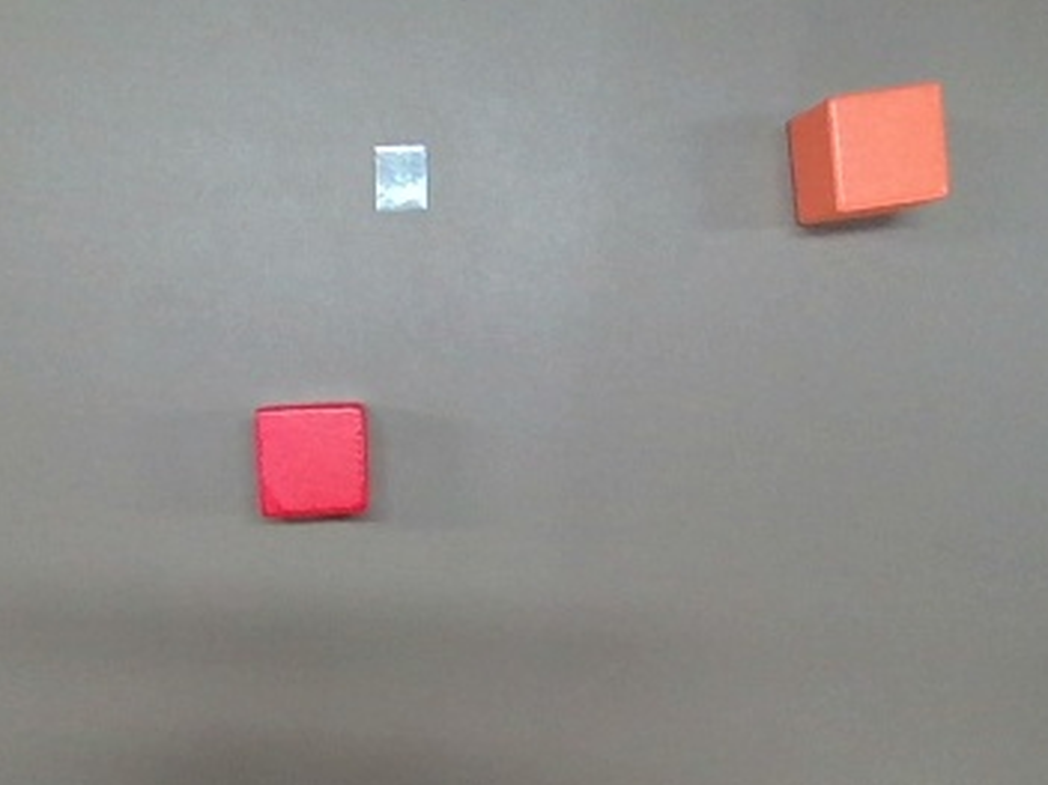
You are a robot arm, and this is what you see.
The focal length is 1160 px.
Which appears later when sweeping across the photo from right to left, the orange cube at x=867, y=150 or the red block at x=309, y=449?
=> The red block.
If I want to set a napkin beside the red block at x=309, y=449 on the side facing the orange cube at x=867, y=150, which side of the red block at x=309, y=449 is that in the image, left or right?
=> Right.
